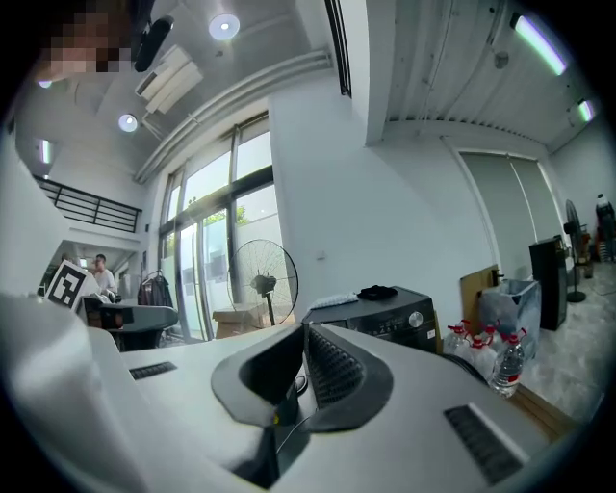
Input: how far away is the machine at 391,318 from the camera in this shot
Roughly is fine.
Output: It's roughly 0.5 metres from the lens.
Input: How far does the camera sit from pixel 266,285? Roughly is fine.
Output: Roughly 1.2 metres from the viewpoint.
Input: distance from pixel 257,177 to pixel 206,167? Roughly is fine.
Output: Around 1.7 metres.
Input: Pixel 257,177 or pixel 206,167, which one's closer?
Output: That would be pixel 257,177.
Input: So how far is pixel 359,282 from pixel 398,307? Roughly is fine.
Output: About 0.8 metres.
